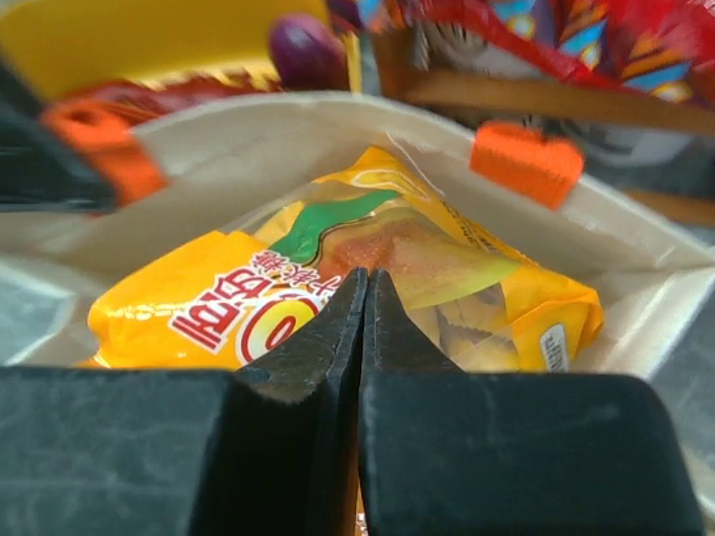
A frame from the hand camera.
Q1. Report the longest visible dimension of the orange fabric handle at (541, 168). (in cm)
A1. About 3.9 centimetres

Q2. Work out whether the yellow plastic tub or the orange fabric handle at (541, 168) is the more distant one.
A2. The yellow plastic tub

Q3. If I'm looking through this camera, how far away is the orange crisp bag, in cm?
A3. About 15.2 centimetres

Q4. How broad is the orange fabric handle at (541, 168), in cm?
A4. About 2.3 centimetres

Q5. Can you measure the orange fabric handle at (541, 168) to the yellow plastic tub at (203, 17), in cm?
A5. About 37.5 centimetres

